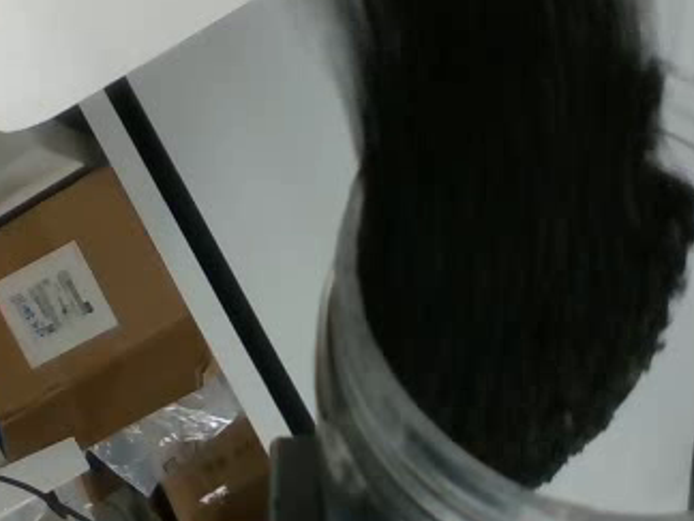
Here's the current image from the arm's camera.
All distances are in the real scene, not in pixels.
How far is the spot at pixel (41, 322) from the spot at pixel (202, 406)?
approximately 0.18 metres

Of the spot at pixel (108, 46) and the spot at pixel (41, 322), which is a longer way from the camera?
the spot at pixel (41, 322)

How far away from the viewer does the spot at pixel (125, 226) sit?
approximately 1.23 metres

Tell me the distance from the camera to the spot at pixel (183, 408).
approximately 1.24 metres

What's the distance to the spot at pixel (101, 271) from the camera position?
approximately 1.23 metres

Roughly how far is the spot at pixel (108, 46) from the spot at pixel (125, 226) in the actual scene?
approximately 0.55 metres

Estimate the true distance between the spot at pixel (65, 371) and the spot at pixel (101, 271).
approximately 0.10 metres

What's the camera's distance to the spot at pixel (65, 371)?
approximately 1.23 metres

